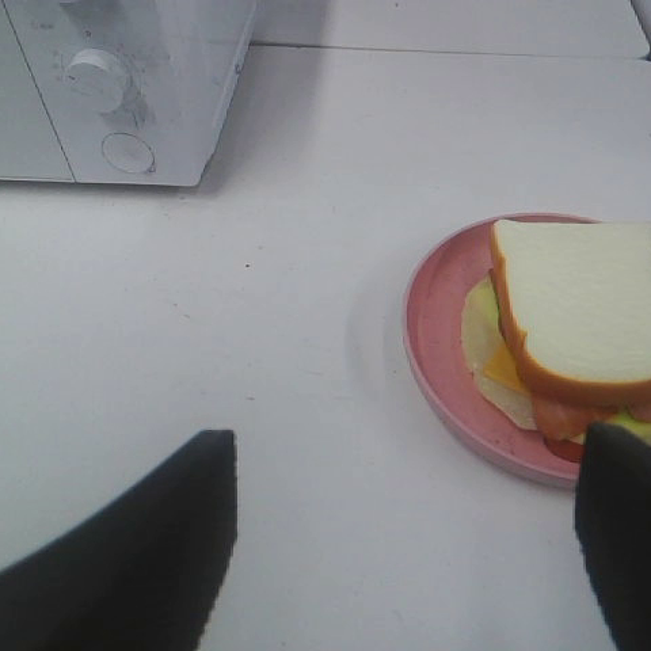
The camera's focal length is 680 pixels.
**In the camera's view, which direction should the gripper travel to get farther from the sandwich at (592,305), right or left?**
Left

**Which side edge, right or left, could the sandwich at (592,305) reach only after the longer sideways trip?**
Left

